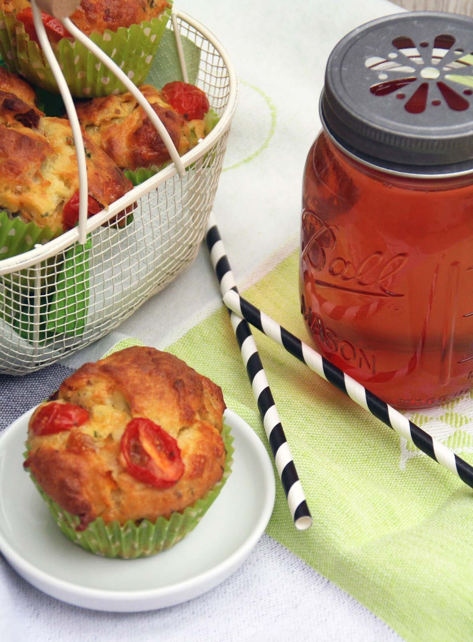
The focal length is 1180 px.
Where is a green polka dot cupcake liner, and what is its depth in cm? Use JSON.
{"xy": [143, 529], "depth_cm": 40.0}
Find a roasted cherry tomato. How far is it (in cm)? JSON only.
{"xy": [151, 454], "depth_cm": 39.8}
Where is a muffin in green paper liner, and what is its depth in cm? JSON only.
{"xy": [129, 452], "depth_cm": 39.9}
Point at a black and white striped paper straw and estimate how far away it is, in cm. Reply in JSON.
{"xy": [259, 387], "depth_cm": 48.5}
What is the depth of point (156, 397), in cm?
41.5
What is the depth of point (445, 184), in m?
0.417
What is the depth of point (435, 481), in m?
0.466
